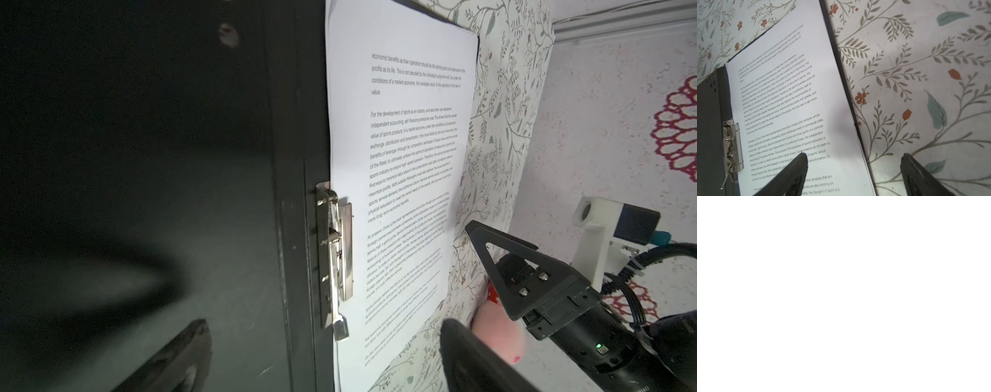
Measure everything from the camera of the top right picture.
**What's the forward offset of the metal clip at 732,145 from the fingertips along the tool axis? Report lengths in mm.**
~70 mm

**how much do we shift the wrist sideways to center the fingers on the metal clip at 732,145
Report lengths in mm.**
Left 201 mm

